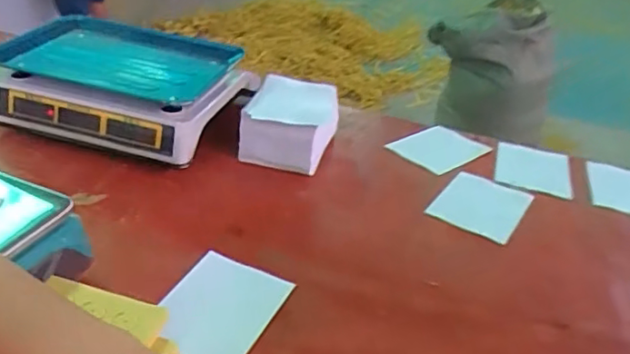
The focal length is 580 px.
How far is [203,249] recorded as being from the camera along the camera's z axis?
667 millimetres

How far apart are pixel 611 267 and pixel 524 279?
0.441 feet

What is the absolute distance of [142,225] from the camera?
681 millimetres

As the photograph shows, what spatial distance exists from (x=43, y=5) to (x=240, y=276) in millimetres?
2153

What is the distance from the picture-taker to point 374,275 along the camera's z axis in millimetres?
657

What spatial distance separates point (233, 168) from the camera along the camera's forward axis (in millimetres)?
818

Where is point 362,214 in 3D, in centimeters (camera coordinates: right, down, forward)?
(6.2, 5.0, 76.9)

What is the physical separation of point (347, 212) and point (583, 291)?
0.959 feet

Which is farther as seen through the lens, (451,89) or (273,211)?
(451,89)

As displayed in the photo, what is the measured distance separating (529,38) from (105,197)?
209.5 cm

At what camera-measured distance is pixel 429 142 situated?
978 millimetres

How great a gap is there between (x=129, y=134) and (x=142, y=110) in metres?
0.042

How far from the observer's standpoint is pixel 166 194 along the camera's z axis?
2.434 feet

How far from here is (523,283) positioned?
675 mm

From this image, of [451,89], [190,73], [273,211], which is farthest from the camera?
[451,89]

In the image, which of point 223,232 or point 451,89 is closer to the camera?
point 223,232

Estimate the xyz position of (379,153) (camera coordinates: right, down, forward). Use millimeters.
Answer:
(102, -37, 932)

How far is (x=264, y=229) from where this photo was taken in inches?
28.56

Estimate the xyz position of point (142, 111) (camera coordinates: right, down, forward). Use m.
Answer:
(-0.228, -0.087, 0.752)

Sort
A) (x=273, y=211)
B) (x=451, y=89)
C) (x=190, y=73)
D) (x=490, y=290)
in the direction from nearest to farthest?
(x=490, y=290) → (x=273, y=211) → (x=190, y=73) → (x=451, y=89)

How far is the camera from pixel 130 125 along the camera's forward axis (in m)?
0.763

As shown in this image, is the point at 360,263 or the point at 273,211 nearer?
the point at 360,263

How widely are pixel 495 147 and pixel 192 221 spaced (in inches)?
20.85
